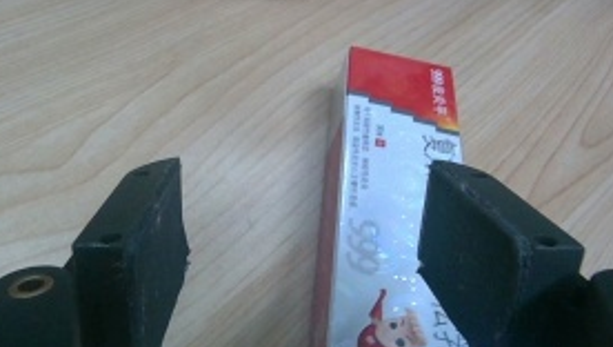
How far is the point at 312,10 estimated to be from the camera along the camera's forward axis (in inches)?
9.19

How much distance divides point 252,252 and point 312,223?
23 millimetres

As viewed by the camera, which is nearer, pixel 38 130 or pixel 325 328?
pixel 325 328

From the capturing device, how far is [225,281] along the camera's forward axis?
144mm

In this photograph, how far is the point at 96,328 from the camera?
0.228 ft

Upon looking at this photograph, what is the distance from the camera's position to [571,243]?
7.3cm

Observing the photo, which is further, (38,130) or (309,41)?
(309,41)

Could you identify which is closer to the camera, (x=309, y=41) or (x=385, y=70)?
(x=385, y=70)

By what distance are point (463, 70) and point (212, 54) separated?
114 millimetres

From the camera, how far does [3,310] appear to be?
5.8 cm

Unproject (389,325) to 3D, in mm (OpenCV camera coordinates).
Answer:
(21, 39, 124)

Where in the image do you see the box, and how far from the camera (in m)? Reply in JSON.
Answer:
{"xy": [394, 283], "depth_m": 0.131}

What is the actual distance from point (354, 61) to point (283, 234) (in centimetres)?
6.9

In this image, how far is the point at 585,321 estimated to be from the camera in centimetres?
7.0

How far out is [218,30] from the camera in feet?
0.697

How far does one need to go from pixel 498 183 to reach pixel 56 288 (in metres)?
0.077

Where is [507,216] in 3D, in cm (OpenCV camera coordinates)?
(3.2, 0.7, 8.0)

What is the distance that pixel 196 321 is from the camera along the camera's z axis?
0.136 m
